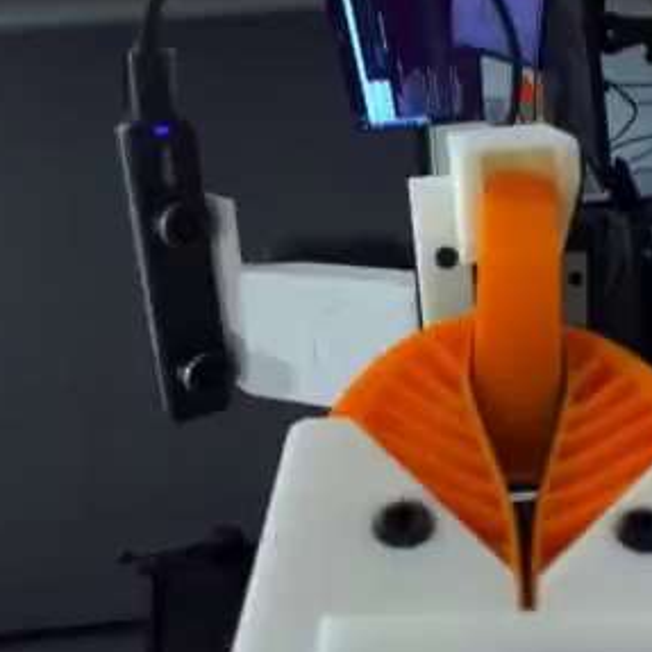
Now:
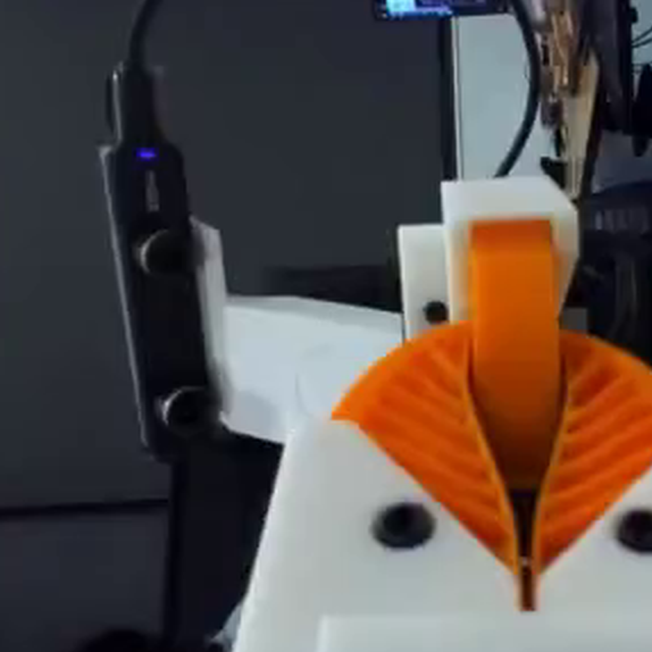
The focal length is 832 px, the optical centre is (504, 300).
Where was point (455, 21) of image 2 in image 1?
[433, 131]
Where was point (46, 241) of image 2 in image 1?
[30, 352]
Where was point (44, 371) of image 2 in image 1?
[22, 483]
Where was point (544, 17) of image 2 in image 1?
[518, 119]
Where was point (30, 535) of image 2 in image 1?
out of view
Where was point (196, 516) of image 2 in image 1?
[178, 626]
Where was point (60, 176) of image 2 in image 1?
[47, 288]
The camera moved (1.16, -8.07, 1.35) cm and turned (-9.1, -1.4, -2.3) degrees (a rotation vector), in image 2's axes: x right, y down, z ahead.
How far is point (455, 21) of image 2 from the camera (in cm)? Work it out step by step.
Same point in image 1: (433, 131)
Lens distortion: small
With the camera's turn undone = (433, 131) rotated by (9.1, 1.4, 2.3) degrees = (461, -14)
Disparity in y = -14 - 21 = -35 px
Pixels from centre = -14 - 300 = -314 px
Depth = (focal length * move down - pixels from centre * move ahead) / disparity = (832 * (-8.07) - (-314) * 1.35) / (-35) = (-6714.24 - (-423.9)) / (-35) = -6290.34 / (-35) = 179.7 cm
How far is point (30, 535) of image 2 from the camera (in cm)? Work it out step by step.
Same point in image 1: out of view, so can't triangulate
Depth: about 158.0 cm
